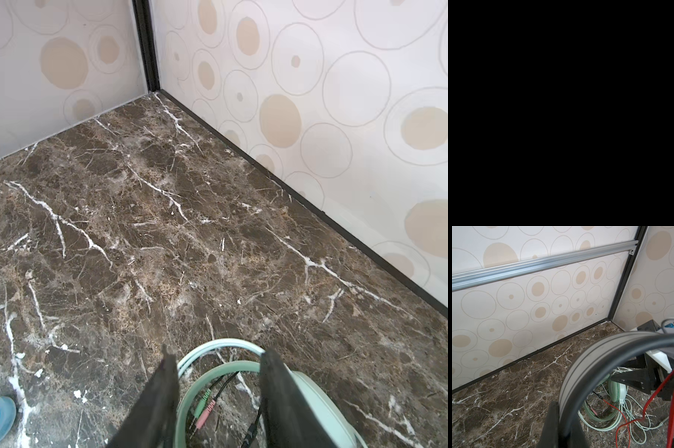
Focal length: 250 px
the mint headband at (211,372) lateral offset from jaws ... 0.8 cm to the left.
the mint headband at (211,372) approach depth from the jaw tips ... 13.9 cm.
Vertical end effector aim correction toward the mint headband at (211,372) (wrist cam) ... Down.
